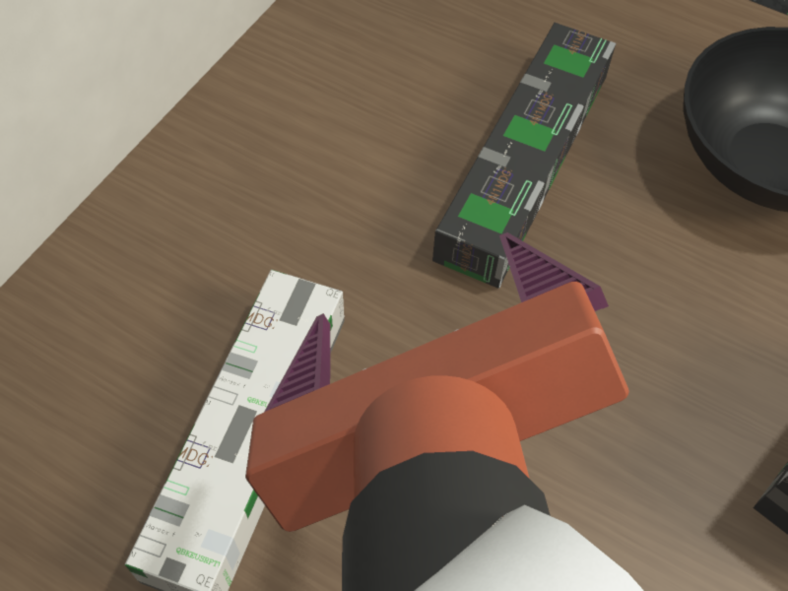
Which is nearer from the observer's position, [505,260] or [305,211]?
[505,260]

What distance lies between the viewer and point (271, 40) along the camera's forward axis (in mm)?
713

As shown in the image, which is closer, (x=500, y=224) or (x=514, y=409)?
(x=514, y=409)

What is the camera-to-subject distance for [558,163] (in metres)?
0.63

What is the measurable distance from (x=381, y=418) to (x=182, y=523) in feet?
0.82

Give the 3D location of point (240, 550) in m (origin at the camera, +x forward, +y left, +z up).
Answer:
(0.504, 0.082, -0.136)

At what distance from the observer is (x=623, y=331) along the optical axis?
0.59 metres

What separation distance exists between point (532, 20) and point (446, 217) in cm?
22.8

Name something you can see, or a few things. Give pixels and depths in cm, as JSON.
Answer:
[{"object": "box", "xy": [214, 455], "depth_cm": 50.3}]

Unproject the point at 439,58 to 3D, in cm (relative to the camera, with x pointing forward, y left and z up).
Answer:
(70.6, -3.4, 17.7)

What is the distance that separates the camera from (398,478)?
242 mm

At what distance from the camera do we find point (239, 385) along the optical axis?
52.4 cm

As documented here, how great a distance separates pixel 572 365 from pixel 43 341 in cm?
39.8

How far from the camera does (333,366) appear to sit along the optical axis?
573 millimetres

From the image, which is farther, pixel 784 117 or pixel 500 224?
pixel 784 117

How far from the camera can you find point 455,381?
0.916ft

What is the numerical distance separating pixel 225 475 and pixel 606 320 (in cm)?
25.4

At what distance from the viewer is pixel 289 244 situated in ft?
2.03
